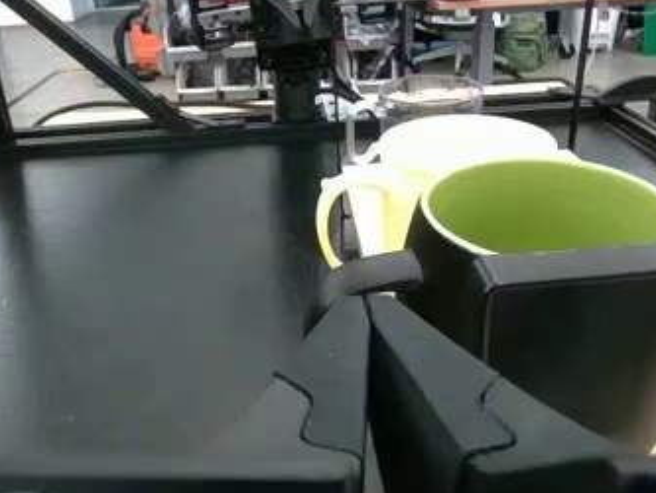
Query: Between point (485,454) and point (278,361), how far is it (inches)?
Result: 12.9 in
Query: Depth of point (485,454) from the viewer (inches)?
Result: 2.3 in
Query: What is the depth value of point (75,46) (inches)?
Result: 25.8 in
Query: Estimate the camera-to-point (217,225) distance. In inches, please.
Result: 21.1 in
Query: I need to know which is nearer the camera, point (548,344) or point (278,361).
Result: Point (548,344)
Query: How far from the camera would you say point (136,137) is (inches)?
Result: 27.7 in
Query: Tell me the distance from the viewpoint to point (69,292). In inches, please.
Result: 18.0 in
